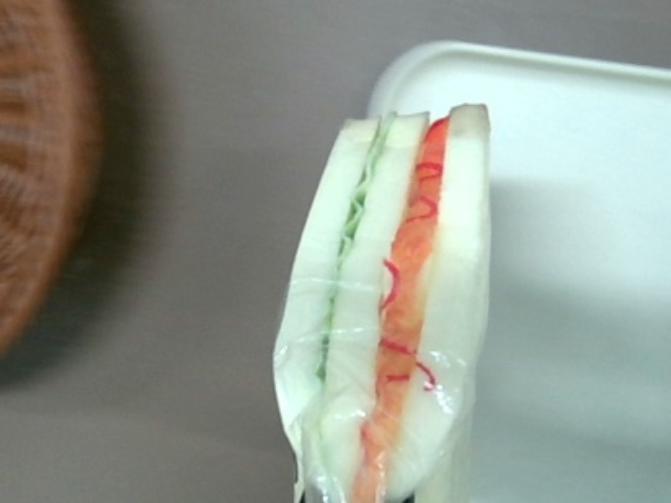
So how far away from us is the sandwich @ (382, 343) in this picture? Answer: 14 cm
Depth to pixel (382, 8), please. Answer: 29 cm
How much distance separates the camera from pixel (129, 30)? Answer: 33 cm
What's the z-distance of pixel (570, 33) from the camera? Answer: 26 cm
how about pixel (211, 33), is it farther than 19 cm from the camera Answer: Yes
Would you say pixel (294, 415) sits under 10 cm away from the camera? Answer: No
